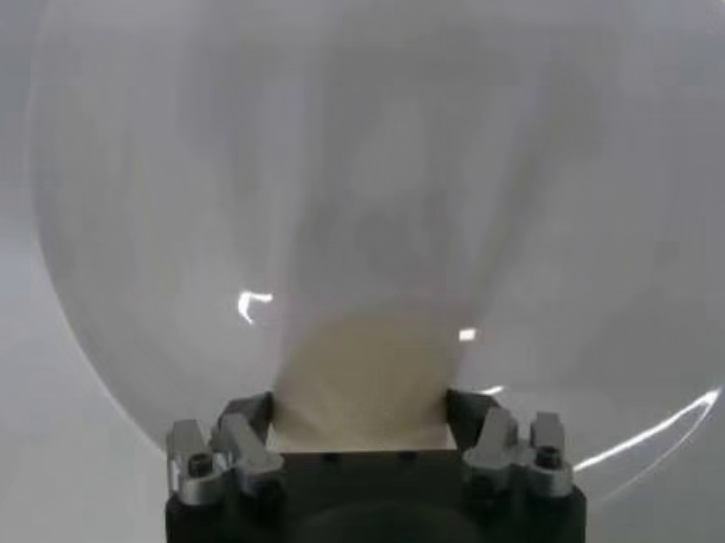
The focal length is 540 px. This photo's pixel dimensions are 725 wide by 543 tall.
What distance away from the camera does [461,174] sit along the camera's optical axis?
9.27 inches

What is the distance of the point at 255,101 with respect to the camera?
0.747 feet

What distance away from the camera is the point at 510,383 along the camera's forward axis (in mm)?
246

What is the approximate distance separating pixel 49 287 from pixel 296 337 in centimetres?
11.7

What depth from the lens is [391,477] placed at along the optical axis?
0.154 metres

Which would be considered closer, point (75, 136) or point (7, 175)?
point (75, 136)

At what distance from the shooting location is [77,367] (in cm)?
24.7

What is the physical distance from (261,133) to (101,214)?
7.6cm

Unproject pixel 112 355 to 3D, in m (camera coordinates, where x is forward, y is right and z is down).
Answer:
(0.228, -0.109, 0.037)

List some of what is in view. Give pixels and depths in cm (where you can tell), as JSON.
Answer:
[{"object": "plate", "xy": [148, 226], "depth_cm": 22.9}, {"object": "bun", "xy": [367, 380]}]

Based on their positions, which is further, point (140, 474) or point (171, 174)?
point (140, 474)

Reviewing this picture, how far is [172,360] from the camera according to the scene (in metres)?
0.238

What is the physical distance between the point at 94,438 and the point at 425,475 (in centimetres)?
17.7

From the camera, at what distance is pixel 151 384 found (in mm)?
234

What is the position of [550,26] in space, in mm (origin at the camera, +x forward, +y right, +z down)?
(226, 78, -101)

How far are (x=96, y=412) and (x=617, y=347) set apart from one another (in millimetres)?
245

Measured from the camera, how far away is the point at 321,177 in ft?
0.768
